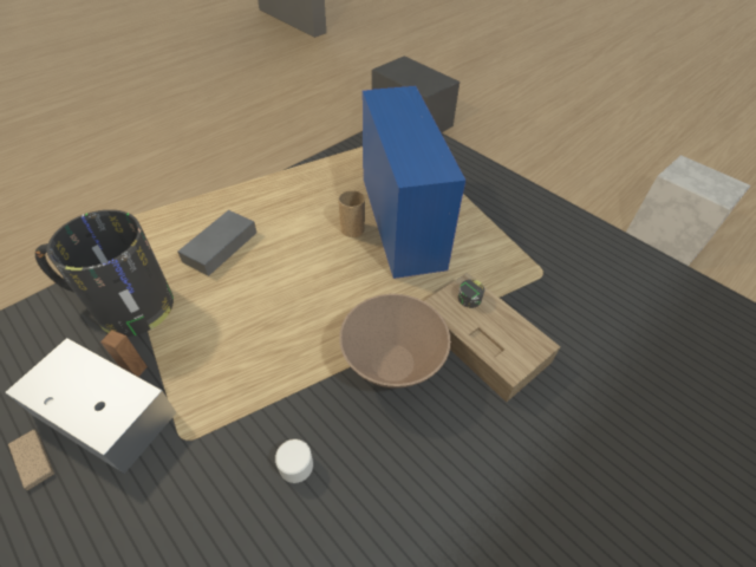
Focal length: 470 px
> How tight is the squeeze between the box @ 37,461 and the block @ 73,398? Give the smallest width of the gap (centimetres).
1
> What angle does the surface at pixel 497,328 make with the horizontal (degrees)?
0
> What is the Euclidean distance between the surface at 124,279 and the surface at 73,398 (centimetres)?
13
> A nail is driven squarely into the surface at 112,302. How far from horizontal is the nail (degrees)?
1
